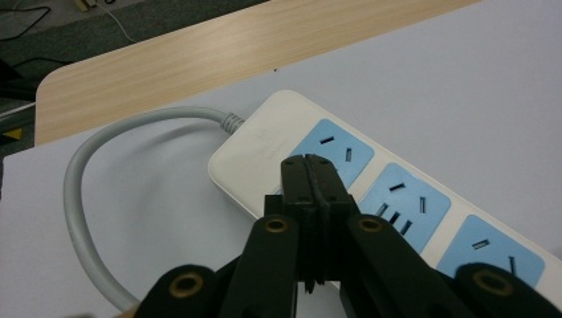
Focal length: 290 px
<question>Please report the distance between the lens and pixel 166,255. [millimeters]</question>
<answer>Roughly 162 millimeters from the viewpoint.</answer>
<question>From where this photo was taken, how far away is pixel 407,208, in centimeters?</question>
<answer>Depth: 13 centimeters.</answer>
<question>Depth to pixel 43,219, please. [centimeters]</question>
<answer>That's 18 centimeters.</answer>
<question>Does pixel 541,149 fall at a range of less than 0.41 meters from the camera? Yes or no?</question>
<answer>yes</answer>
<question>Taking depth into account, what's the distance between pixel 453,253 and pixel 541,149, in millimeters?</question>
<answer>My estimate is 105 millimeters.</answer>
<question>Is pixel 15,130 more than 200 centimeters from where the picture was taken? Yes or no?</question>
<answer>no</answer>
